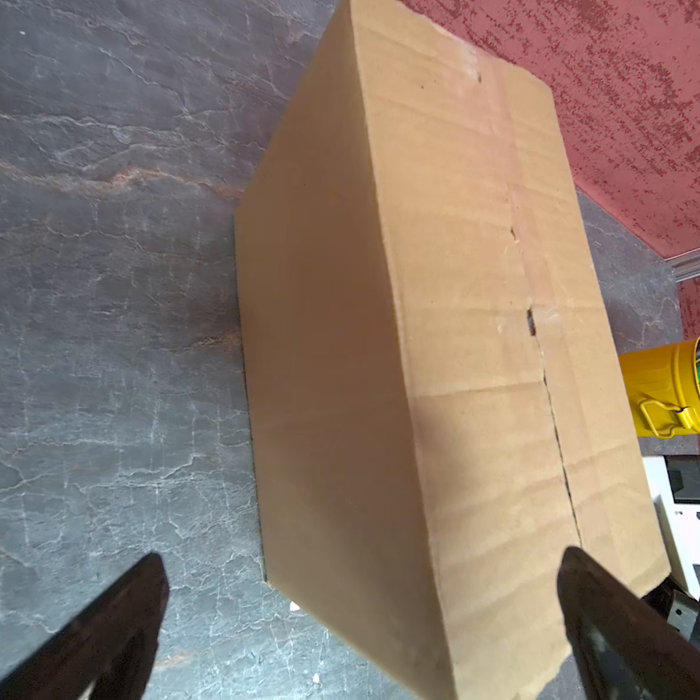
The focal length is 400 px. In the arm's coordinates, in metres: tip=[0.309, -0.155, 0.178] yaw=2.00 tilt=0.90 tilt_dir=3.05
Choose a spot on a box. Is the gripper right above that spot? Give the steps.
Box: at (413, 333)
Where the gripper would land: (204, 514)
Offset right in the picture ≈ 0.023 m
Offset up in the picture ≈ 0.061 m
Picture right, in the arm's axes = (cos(yaw), sin(yaw)) = (cos(2.00), sin(2.00)) = (-0.416, 0.909)
Picture up, in the arm's axes = (-sin(yaw), cos(yaw)) = (-0.909, -0.416)
Move = offset right * picture right + offset up * picture up = 0.023 * (-0.416, 0.909) + 0.061 * (-0.909, -0.416) = (-0.065, -0.004) m
Target = tip + move = (0.309, -0.155) + (-0.065, -0.004) = (0.244, -0.159) m
Length of the move = sqrt((-0.065)^2 + (-0.004)^2) = 0.065 m
Lined up (within 0.02 m)? 0.065 >= 0.02, so no
